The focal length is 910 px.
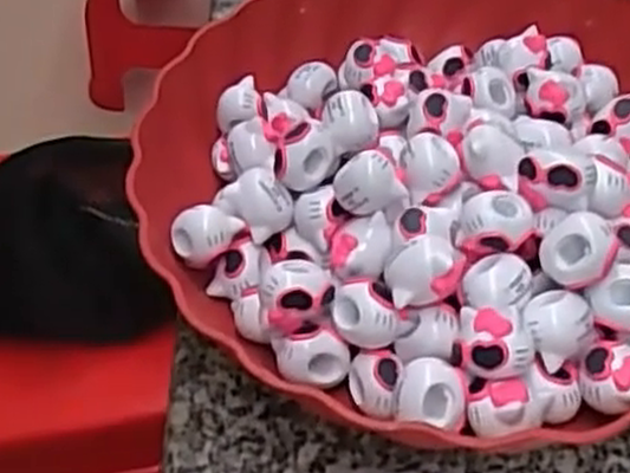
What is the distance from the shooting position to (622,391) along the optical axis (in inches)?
11.75

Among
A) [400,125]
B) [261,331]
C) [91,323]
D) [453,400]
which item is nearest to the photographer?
[453,400]

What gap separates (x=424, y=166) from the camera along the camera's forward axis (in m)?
0.329

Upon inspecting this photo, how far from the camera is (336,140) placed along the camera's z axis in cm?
35.3

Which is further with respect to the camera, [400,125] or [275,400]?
[400,125]

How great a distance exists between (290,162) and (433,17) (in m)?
0.142

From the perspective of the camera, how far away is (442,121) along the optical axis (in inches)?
13.71

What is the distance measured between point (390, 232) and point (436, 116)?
5.1cm

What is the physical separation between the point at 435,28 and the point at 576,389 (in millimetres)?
204

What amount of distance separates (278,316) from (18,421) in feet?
1.245

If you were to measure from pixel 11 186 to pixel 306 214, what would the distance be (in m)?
0.407

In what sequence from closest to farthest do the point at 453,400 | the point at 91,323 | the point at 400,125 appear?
the point at 453,400 → the point at 400,125 → the point at 91,323

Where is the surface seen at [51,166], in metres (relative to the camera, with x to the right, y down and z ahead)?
(-0.195, -0.052, 0.666)

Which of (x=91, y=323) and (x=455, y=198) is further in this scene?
(x=91, y=323)

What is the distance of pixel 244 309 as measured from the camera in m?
0.332

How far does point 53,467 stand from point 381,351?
0.403 meters

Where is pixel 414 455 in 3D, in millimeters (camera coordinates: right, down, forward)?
(33, 73, 318)

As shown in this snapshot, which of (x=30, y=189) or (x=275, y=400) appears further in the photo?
(x=30, y=189)

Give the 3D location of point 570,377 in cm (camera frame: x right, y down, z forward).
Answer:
(8.3, 4.5, 30.8)

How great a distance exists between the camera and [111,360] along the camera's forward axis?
0.649 m

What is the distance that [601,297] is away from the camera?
31.3 centimetres

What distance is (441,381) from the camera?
29.1 cm

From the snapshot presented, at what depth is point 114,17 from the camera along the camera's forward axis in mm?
1642
